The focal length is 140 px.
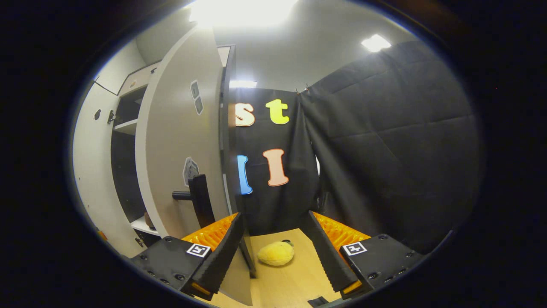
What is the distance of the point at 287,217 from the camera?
97.7cm

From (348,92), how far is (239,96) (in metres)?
0.820

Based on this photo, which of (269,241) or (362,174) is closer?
(362,174)

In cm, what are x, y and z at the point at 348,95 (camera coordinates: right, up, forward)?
(46.5, 43.5, 67.7)

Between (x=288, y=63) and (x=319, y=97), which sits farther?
(x=288, y=63)

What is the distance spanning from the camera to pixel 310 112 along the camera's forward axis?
1.064 metres

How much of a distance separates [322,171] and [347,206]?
364 millimetres

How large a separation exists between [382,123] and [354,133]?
192 mm

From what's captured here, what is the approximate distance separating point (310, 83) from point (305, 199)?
1219 mm

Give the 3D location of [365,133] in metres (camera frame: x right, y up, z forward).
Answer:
(0.494, 0.145, 0.604)

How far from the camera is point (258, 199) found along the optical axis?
35.66 inches

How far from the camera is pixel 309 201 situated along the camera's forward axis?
1.000 meters

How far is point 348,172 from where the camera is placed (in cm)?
74.3

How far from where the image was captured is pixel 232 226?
112 mm

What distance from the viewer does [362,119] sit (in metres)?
0.613

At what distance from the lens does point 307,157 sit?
106.3 centimetres

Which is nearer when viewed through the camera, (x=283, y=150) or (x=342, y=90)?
(x=342, y=90)
